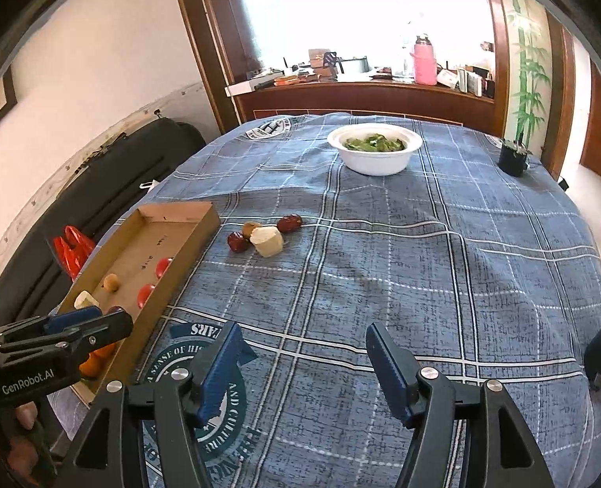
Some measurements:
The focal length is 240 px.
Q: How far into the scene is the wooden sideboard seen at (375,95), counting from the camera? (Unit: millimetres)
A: about 688 mm
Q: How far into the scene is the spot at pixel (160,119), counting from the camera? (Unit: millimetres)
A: about 1097 mm
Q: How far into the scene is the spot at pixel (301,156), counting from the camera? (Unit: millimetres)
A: about 447 mm
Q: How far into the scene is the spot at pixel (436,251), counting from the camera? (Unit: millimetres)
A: about 231 mm
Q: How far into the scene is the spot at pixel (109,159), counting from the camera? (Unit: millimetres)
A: about 917 mm
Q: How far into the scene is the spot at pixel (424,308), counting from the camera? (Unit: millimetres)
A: about 188 mm
